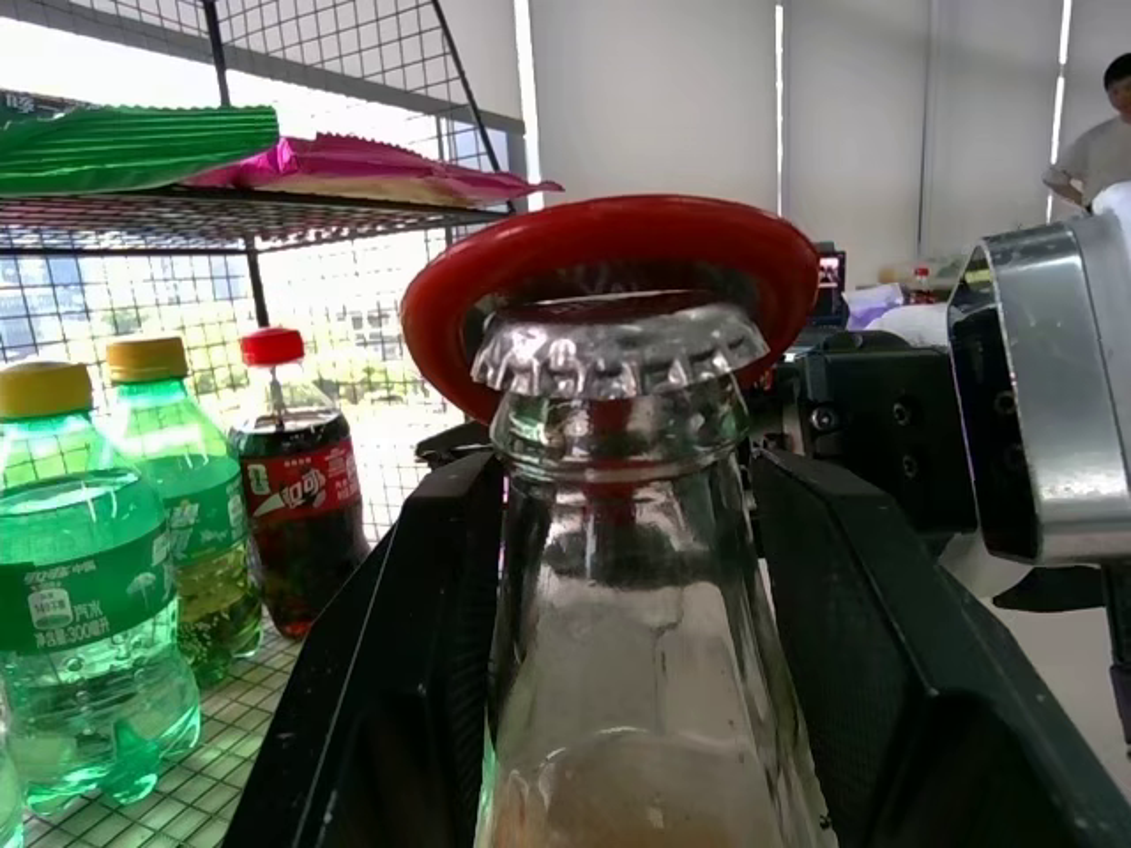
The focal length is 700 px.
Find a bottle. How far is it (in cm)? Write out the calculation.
Pixel: (99, 688)
Endpoints: (61, 362), (112, 797)
Apparent size = √((112 - 61)² + (797 - 362)²) = 438 px
Real size ≈ 15.6 cm
Depth = focal length · real size / apparent size = 700 · 15.6 / 438 = 24.9 cm
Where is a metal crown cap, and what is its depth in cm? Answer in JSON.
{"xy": [610, 345], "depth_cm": 7.4}
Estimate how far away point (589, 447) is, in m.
0.081
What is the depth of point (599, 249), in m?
0.078
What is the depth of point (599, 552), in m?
0.086
